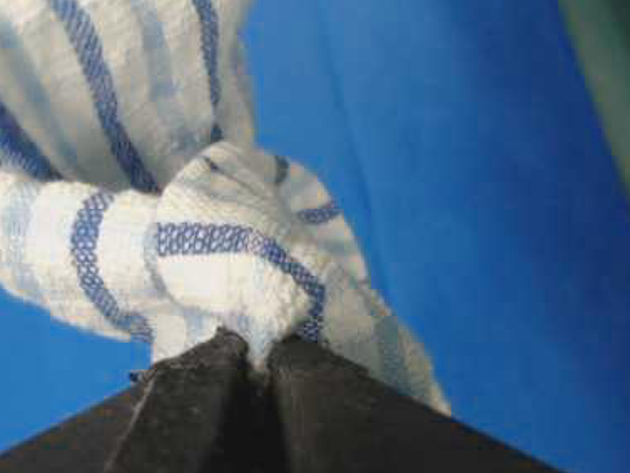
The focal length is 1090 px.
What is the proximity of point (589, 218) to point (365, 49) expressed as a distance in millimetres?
161

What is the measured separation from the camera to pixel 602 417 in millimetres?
548

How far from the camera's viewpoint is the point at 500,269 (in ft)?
1.909

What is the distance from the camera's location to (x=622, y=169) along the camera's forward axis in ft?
2.053

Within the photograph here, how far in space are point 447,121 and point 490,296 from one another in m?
0.112

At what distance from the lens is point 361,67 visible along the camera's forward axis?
0.636 meters

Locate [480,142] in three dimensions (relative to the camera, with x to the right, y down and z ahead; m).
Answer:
(0.093, -0.052, 0.622)

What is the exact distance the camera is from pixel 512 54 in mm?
659

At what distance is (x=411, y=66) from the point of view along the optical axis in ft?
2.107

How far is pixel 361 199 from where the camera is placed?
1.935 ft

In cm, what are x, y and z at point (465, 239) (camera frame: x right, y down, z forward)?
(8.0, 0.2, 58.7)

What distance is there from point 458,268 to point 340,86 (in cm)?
12.9

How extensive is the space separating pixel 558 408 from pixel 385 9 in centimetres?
26.2

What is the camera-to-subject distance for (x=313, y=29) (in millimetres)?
644

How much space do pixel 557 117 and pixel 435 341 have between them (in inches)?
6.63

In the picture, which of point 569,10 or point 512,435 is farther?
point 569,10

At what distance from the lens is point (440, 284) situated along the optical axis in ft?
1.873

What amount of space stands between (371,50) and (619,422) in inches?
9.93

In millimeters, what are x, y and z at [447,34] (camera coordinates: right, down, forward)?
(78, -120, 659)
